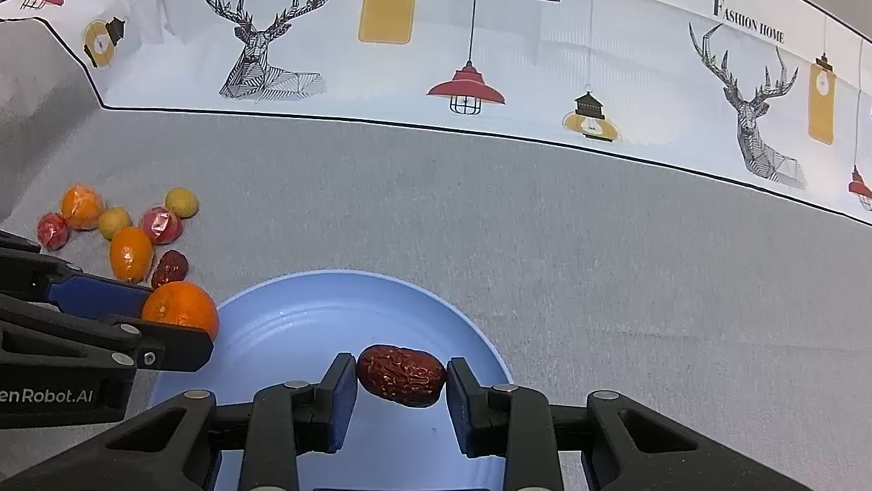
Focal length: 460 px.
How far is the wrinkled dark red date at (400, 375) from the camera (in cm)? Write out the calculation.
Actual size ≈ 1.8 cm
Endpoints: (396, 403), (406, 347)
Size in the image = √((406 − 396)² + (403 − 347)²) = 57 px
Distance = focal length × actual size / size in the image = 460 × 1.8 / 57 = 14.5 cm
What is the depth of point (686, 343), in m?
0.272
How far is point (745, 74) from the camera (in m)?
0.422
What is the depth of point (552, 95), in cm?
45.7
